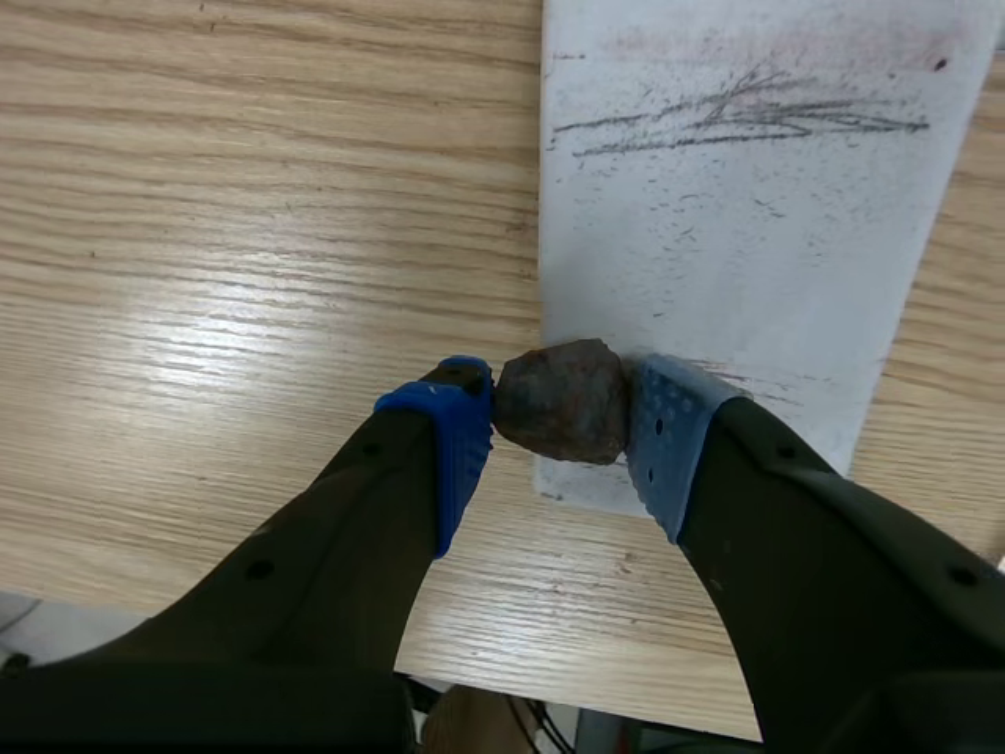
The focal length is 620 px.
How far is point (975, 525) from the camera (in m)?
0.131
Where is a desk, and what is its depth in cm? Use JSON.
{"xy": [236, 237], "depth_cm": 13.3}
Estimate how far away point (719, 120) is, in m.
0.091
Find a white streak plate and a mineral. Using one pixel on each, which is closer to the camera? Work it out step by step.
White streak plate: pixel (738, 237), depth ≈ 9.9 cm
Mineral: pixel (564, 399), depth ≈ 12.8 cm
Comparison: 9.9 < 12.8
Answer: white streak plate
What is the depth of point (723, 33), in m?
0.085
